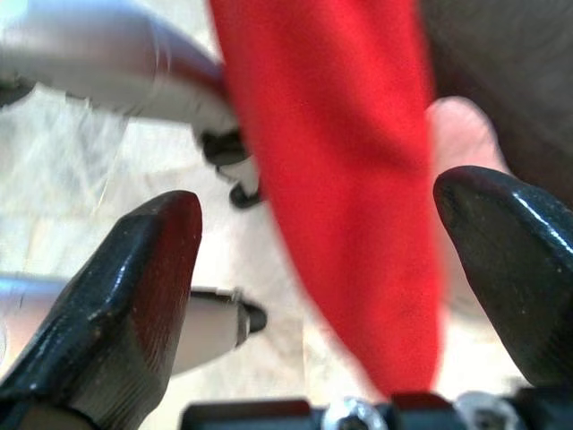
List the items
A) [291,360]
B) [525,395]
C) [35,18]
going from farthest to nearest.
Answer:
[291,360] → [35,18] → [525,395]

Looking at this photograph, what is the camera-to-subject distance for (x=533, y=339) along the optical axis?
6.7cm

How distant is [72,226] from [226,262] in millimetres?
402

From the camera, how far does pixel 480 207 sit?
81 mm

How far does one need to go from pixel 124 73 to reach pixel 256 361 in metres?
0.555

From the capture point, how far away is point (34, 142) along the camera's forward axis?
944 mm

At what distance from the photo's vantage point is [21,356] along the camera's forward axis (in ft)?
0.197

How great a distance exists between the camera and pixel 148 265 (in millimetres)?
63

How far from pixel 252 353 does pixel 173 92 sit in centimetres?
52.2

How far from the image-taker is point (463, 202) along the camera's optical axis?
0.089 meters

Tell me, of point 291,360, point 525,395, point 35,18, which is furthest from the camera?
point 291,360

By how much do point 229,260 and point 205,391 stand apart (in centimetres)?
25.1

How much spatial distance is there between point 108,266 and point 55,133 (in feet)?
3.497

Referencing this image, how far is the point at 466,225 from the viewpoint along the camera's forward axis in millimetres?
87

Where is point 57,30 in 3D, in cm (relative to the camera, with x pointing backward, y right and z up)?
(-23.3, -14.7, 11.4)

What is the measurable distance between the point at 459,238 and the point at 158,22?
0.948 ft

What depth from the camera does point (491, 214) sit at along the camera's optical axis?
3.02 inches

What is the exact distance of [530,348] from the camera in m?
0.069

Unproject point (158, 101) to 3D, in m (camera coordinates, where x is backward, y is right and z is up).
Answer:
(-0.309, -0.110, 0.091)

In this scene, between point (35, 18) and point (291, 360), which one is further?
point (291, 360)

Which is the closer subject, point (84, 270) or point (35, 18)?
point (84, 270)

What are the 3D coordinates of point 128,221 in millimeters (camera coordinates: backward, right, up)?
(-72, -32, -3)

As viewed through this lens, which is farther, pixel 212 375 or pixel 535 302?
pixel 212 375
